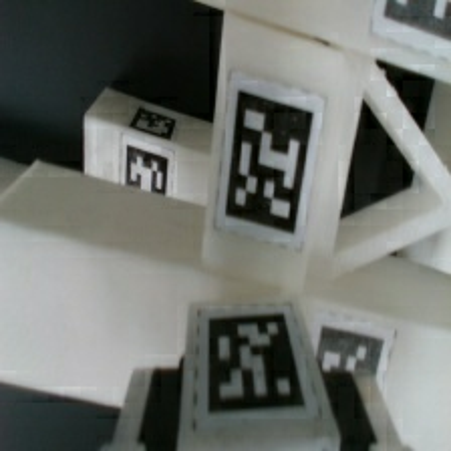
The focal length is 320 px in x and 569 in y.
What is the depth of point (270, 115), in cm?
8.4
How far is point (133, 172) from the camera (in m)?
0.158
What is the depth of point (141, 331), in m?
0.095
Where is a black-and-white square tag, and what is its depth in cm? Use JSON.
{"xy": [270, 129], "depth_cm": 8.5}
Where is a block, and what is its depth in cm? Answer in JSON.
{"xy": [131, 141], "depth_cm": 15.5}
